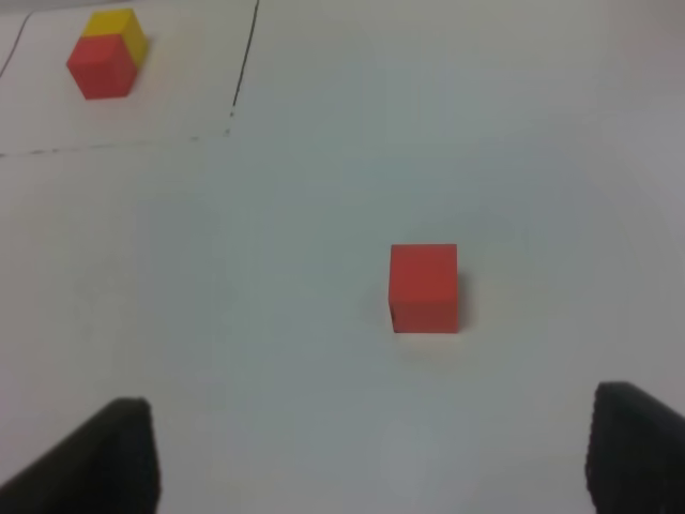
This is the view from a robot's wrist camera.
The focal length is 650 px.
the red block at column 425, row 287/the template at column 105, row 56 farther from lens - the template
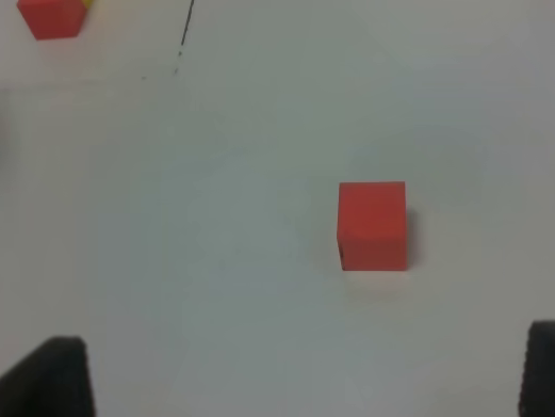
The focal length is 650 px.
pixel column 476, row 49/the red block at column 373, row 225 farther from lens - pixel column 476, row 49
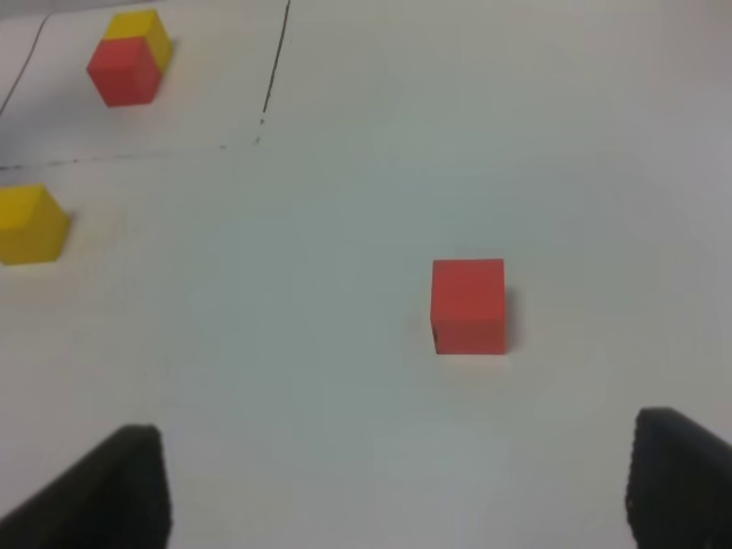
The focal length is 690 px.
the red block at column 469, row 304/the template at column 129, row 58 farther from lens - the template
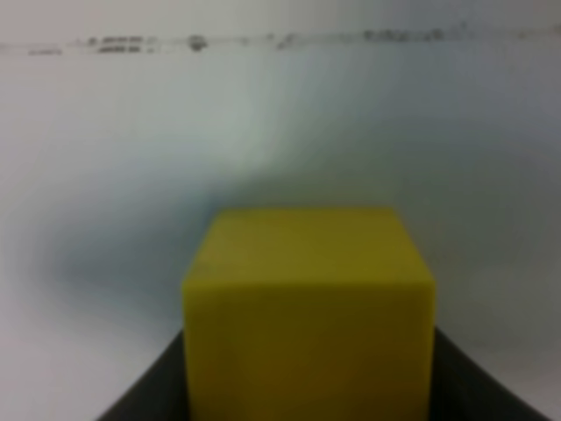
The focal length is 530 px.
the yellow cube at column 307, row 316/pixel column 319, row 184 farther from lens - pixel column 319, row 184
